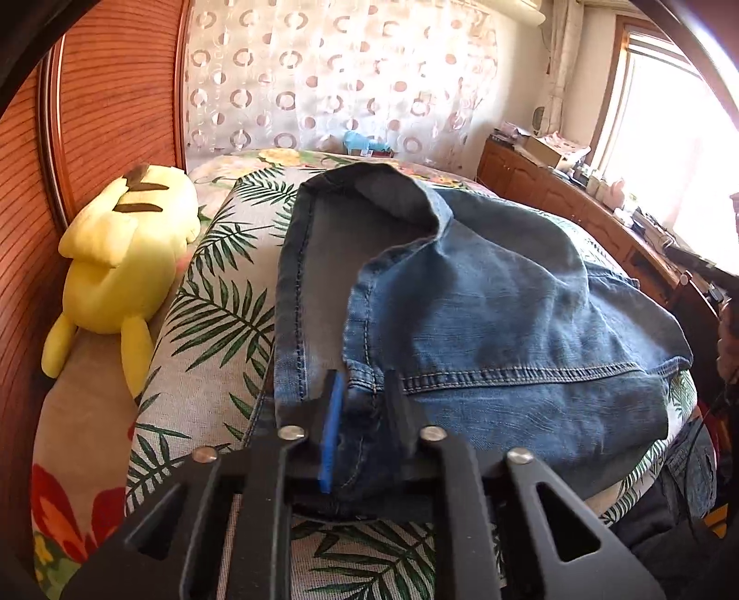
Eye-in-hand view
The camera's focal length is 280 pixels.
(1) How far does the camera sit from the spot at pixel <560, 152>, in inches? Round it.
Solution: approx. 51 inches
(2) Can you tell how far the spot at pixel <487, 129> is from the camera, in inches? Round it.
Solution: approx. 70 inches
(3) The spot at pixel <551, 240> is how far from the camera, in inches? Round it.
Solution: approx. 8 inches
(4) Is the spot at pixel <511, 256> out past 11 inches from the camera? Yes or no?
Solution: no
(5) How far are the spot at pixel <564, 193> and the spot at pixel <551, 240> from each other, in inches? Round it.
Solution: approx. 62 inches
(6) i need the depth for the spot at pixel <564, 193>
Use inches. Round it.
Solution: approx. 49 inches
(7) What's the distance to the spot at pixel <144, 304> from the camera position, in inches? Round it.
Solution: approx. 14 inches
